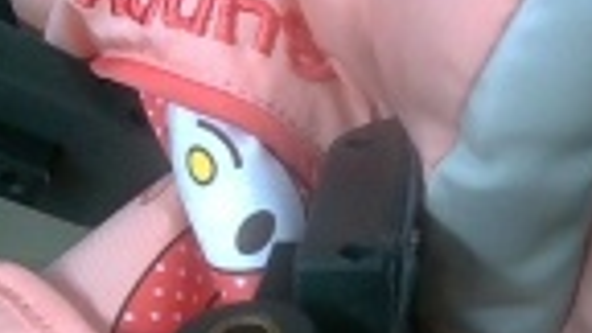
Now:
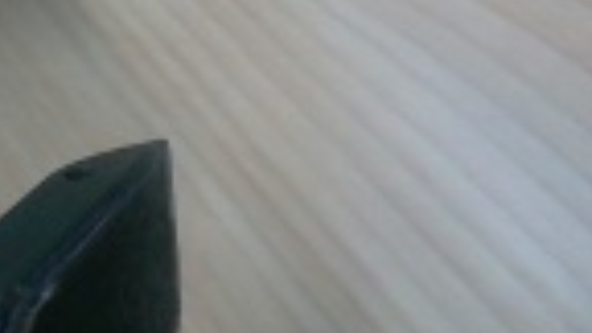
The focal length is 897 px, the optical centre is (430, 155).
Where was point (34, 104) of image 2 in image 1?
out of view
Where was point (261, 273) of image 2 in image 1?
out of view
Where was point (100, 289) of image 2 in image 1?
on the gripper
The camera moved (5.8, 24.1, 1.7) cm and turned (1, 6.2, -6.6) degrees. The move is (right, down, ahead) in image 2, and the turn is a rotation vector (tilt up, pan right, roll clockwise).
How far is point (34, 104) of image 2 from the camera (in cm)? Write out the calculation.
In image 1: out of view, so can't triangulate
Depth ≈ 16.5 cm
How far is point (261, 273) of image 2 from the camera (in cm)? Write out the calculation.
In image 1: out of view, so can't triangulate
Depth ≈ 14.1 cm
